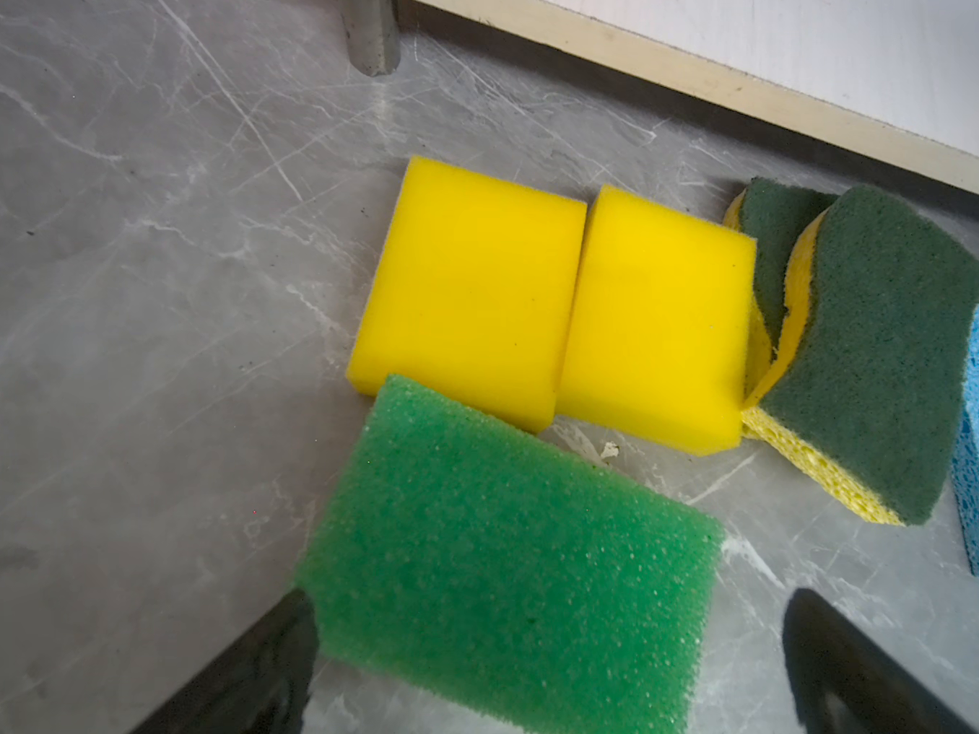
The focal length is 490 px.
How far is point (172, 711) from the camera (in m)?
0.065
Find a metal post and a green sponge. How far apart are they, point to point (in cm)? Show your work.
Metal post: at (364, 3), depth ≈ 19.4 cm
Green sponge: at (499, 574), depth ≈ 13.5 cm
Difference across the image ≈ 19.7 cm
Depth difference = 19.4 - 13.5 = 5.9 cm
Total distance = √(difference across the image² + depth difference²) = √(19.7² + 5.9²) = 20.6 cm
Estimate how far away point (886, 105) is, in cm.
19.5
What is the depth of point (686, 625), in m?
0.144
